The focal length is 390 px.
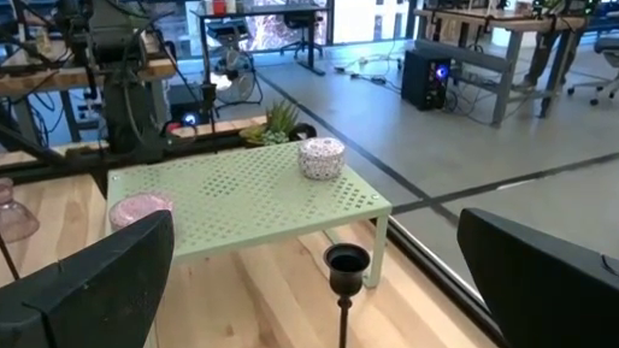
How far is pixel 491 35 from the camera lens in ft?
11.086

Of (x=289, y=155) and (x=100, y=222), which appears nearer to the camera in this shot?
(x=289, y=155)

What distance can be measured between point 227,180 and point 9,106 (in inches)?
60.12

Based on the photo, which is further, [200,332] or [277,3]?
[277,3]

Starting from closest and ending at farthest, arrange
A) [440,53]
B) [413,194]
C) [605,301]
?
1. [605,301]
2. [413,194]
3. [440,53]

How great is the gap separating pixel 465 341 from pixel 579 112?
4.002 m

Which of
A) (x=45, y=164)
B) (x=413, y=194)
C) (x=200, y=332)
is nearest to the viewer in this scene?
(x=200, y=332)

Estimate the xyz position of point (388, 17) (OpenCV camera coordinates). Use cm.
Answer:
(93.6, -187.1, 468.3)

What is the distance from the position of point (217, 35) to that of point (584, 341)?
12.383ft

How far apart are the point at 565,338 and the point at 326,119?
11.197 ft

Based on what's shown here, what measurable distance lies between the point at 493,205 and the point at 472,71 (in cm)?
175.9

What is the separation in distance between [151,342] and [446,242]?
69.34 inches

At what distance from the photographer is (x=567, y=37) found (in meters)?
3.264

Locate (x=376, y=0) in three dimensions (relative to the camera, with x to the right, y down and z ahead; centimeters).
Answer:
(77.5, -202.3, 455.8)

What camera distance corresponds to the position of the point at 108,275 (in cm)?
7.2

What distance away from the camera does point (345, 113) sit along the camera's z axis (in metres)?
3.577

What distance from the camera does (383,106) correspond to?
149.22 inches

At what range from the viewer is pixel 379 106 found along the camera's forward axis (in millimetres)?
3789

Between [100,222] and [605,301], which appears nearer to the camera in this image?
[605,301]

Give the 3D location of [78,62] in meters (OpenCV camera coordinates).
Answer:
(-0.974, -0.473, 1.587)

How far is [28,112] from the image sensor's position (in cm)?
157.8

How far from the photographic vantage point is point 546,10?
3051 millimetres

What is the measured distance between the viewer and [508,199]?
2352 mm
